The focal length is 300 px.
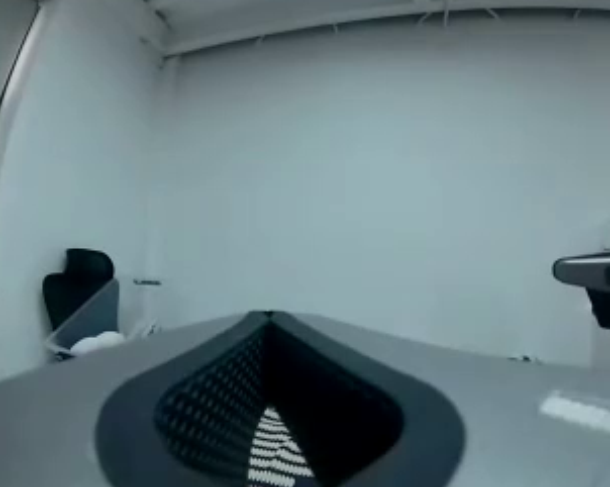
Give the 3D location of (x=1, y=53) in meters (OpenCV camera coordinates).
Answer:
(-1.580, -0.890, 0.913)

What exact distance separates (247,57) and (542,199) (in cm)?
210.5

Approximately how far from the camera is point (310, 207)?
69.03 inches

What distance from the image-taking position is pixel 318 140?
175.7cm

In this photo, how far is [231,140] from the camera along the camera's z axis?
187.2 cm

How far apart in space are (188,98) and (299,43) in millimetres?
925

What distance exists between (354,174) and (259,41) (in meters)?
1.247

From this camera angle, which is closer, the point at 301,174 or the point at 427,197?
the point at 427,197

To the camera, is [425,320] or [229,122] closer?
[425,320]

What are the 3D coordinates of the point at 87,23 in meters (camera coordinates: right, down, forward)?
(-1.299, -1.259, 1.224)

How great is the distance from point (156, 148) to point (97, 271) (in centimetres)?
98.3

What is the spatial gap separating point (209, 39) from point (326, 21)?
2.821 feet

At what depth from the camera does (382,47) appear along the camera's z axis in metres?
1.691

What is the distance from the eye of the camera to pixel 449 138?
1.606 m

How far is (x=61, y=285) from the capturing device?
130.6 centimetres

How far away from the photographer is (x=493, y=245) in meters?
1.548

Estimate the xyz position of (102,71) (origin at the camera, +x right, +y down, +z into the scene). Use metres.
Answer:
(-1.260, -1.014, 1.427)

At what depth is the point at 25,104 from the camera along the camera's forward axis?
1.011 m

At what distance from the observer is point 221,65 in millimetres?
1934

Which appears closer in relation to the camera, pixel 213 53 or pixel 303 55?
pixel 303 55

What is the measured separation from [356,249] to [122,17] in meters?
2.128
